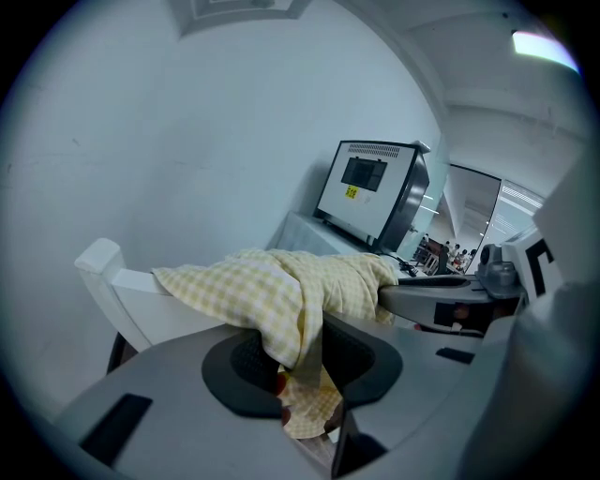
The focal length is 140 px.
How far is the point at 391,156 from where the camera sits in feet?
1.521

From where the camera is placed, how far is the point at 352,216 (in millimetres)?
619

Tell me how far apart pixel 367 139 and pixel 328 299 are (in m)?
1.191

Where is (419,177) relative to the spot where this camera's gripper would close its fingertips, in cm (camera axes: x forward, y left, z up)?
(35.9, -51.1, 33.2)

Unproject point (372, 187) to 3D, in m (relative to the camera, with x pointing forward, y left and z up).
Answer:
(0.538, -0.312, 0.234)

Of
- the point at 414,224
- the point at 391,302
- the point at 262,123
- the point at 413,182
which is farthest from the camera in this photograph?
the point at 414,224

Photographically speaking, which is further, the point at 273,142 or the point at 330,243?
the point at 273,142

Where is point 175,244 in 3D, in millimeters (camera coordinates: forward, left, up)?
(668, 711, -12)

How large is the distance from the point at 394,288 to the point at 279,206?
31.63 inches

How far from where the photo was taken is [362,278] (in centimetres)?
12.0

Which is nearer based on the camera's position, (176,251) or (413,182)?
(413,182)

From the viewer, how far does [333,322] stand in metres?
0.081

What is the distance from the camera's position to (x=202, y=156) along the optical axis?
1.809ft

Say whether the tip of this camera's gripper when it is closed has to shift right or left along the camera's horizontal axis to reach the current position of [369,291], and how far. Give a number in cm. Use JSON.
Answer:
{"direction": "right", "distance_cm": 5.8}

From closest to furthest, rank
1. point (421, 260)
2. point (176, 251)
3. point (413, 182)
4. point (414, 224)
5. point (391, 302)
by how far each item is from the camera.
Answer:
point (391, 302) < point (413, 182) < point (176, 251) < point (414, 224) < point (421, 260)

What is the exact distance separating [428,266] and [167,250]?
15.876 ft

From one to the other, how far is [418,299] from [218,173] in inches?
32.84

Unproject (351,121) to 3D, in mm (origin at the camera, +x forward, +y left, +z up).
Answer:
(741, -347, 805)

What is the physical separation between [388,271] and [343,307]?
65mm

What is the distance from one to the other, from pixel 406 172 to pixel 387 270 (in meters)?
0.518

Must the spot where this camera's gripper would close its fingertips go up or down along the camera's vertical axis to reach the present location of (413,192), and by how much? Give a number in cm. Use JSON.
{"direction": "up", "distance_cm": 26.8}

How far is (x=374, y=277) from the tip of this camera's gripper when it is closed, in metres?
0.071

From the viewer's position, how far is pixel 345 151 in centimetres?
64.1

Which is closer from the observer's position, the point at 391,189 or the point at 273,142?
the point at 391,189

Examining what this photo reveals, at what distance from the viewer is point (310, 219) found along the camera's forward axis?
821 millimetres

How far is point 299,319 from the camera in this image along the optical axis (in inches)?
3.30

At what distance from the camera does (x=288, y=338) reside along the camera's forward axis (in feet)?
0.245
